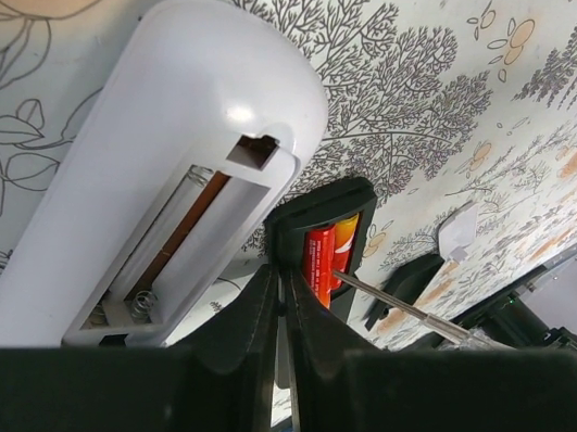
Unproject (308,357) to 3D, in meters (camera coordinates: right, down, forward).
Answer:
(0.003, 0.025, 0.073)

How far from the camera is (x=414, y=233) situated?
214 millimetres

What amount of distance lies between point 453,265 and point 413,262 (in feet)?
0.259

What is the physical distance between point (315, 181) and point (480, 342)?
0.080 meters

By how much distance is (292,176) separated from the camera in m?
0.090

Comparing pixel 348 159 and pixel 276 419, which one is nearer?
pixel 348 159

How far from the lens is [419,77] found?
126 mm

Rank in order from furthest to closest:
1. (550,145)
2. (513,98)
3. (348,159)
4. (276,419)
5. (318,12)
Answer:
(276,419), (550,145), (513,98), (348,159), (318,12)

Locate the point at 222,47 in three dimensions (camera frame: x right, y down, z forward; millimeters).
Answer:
(-10, -27, 67)

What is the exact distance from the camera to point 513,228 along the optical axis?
1.073 ft

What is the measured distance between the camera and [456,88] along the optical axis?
141 millimetres

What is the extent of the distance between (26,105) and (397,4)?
82 millimetres

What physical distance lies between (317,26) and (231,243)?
2.01 inches

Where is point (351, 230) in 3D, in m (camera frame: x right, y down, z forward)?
(0.021, 0.005, 0.146)

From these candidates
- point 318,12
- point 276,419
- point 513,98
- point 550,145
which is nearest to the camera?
point 318,12

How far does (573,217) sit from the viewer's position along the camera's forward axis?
1.452 feet

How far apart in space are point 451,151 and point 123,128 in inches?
5.49

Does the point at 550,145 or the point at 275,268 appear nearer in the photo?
the point at 275,268

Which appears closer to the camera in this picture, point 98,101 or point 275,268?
point 98,101

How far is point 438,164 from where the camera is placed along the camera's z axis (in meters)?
0.174

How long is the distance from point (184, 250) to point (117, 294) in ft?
0.061

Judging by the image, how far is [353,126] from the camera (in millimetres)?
125

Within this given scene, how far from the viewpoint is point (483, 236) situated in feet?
0.960
